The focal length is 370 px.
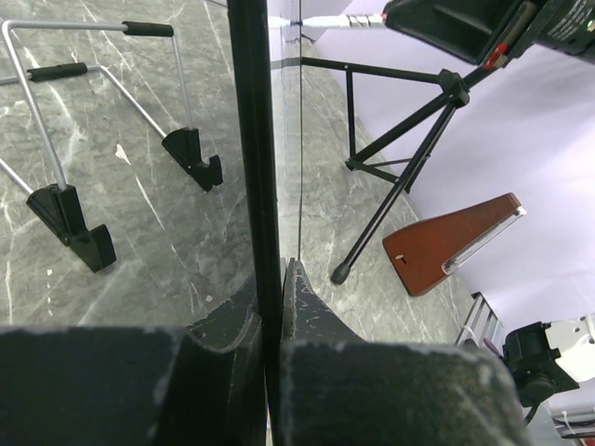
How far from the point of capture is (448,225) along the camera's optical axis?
54.9 centimetres

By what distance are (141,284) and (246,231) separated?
0.140 metres

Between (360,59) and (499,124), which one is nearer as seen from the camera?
(499,124)

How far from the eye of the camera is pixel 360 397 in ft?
0.101

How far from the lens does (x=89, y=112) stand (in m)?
0.344

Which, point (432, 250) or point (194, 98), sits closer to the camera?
point (194, 98)

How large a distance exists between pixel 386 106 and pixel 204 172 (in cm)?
58.9

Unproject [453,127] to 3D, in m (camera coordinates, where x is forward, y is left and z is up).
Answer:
(0.763, -0.331, 0.206)

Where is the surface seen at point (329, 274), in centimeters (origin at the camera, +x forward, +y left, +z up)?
(47.5, -4.4, -6.4)

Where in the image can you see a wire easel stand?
(66,185)

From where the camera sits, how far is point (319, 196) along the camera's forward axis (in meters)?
0.551

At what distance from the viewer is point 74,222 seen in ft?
0.867

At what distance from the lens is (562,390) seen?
0.465 meters

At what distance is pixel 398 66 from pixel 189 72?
509 mm

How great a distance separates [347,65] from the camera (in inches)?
22.74

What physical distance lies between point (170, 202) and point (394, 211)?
477 millimetres

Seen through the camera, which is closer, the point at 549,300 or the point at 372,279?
the point at 372,279

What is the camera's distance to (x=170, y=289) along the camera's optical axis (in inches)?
12.39
